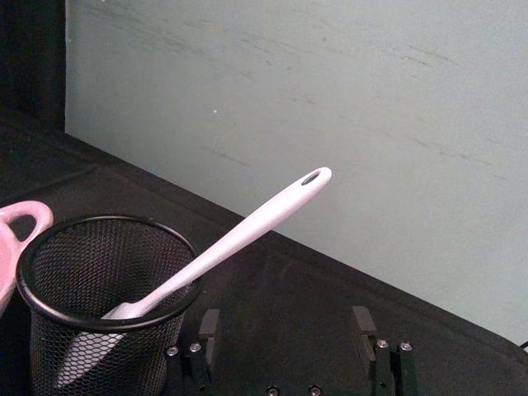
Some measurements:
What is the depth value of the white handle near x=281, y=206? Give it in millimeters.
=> approx. 159 mm
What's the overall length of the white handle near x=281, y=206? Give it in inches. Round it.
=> approx. 5 in
